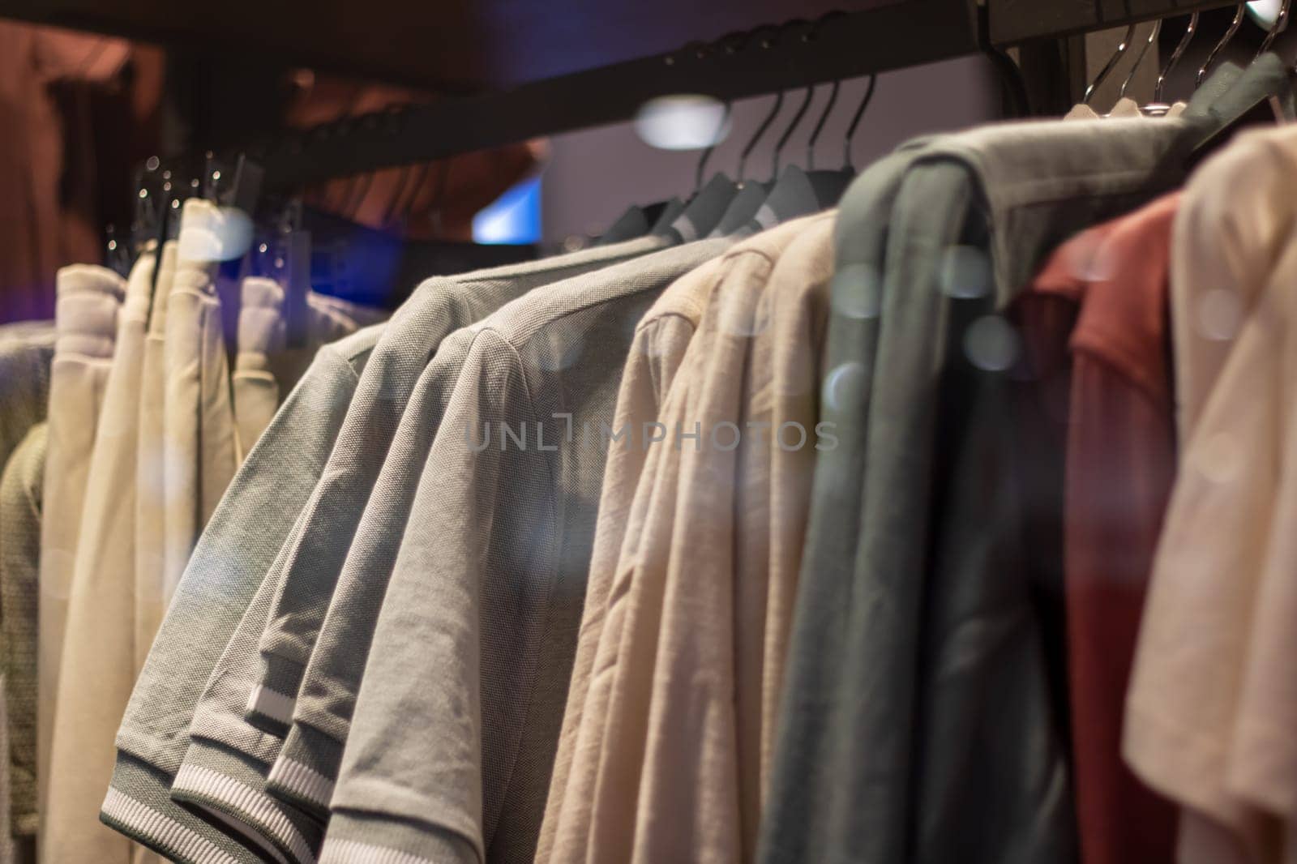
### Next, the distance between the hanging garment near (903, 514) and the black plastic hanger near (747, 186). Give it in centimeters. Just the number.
49.5

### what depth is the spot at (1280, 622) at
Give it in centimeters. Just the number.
74.2

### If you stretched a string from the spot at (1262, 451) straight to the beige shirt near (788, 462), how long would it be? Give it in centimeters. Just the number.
24.3

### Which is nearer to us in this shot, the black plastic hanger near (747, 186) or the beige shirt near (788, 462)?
beige shirt

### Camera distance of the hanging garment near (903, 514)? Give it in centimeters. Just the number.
82.4

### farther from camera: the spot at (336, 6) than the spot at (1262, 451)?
yes

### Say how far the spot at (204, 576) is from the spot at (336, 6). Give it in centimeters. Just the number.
72.4

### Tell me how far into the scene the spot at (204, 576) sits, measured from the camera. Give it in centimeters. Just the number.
115.5

